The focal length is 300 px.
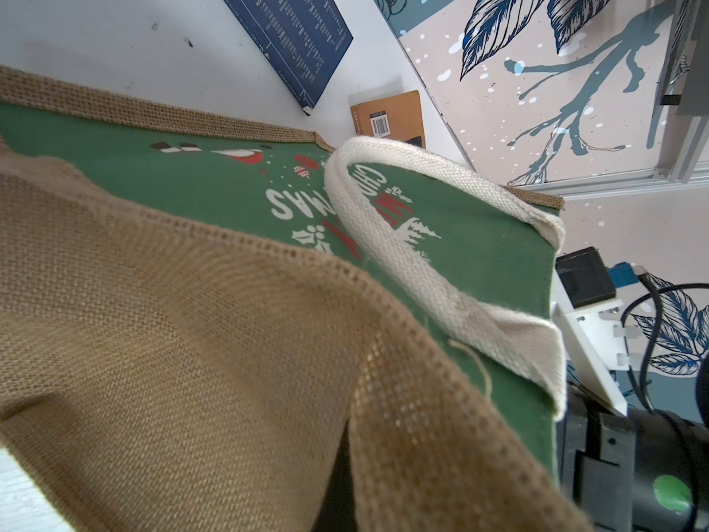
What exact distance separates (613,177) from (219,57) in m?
0.910

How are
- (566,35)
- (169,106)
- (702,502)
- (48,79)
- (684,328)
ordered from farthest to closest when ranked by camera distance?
1. (684,328)
2. (566,35)
3. (169,106)
4. (48,79)
5. (702,502)

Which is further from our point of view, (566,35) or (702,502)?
(566,35)

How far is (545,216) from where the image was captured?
193 mm

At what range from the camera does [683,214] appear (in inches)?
25.70

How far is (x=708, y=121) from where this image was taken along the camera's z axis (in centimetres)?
49.5

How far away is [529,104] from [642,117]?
217 mm

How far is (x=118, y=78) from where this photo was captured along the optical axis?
20.9cm

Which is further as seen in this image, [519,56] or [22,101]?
[519,56]

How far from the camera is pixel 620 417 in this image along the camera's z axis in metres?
0.150

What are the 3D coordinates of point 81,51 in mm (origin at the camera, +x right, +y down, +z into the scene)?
(-176, -130, 194)

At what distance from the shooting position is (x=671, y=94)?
1.195ft

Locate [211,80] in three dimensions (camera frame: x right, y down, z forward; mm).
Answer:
(-123, -150, 256)

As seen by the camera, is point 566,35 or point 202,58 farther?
point 566,35

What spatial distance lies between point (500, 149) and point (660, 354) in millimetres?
544

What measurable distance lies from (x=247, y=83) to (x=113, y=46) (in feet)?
0.335

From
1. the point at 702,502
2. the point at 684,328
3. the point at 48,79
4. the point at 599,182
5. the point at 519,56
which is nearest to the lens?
the point at 702,502

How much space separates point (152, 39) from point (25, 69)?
8.0 cm

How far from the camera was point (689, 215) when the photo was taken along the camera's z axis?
0.644 m

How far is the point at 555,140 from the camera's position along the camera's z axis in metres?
0.682

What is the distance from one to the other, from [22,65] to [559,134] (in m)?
0.841

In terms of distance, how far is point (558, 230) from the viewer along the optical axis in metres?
0.185

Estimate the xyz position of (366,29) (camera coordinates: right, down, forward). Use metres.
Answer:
(0.018, -0.316, 0.420)
